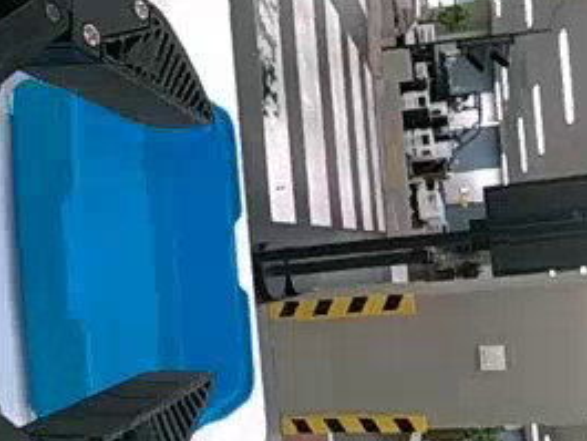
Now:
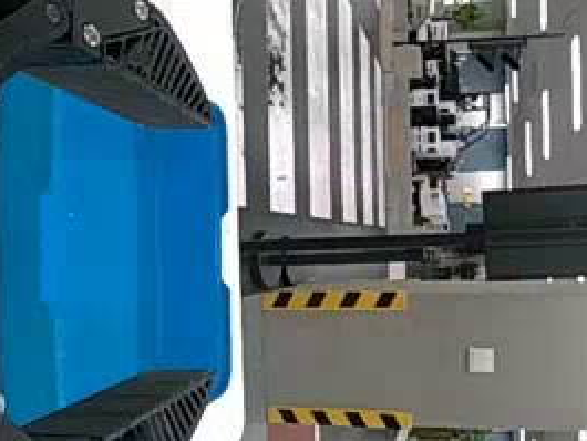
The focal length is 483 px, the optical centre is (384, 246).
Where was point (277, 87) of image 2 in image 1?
[271, 97]
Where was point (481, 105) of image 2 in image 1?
[472, 104]
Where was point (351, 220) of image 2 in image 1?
[351, 226]
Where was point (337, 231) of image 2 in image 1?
[339, 238]
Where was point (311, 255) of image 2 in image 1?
[313, 263]
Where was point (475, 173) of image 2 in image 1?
[470, 173]
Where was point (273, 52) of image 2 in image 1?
[265, 62]
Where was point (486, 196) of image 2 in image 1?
[487, 192]
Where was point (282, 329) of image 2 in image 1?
[290, 338]
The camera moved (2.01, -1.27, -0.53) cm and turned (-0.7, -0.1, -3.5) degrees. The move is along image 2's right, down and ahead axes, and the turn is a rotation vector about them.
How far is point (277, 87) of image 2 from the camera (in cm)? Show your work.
In image 1: (271, 97)
Lens distortion: small
Corrected for the turn = (271, 97) rotated by (0.7, 0.1, 3.5) degrees = (281, 84)
Disparity in x = 281 - 277 = 4 px, too small to triangulate
Depth by eye: about 291.8 cm
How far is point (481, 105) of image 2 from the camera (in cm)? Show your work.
In image 1: (472, 104)
Lens distortion: small
Corrected for the turn = (472, 104) rotated by (0.7, 0.1, 3.5) degrees = (482, 103)
Disparity in y = 103 - 105 = -2 px, too small to triangulate
Depth by eye: about 863.1 cm
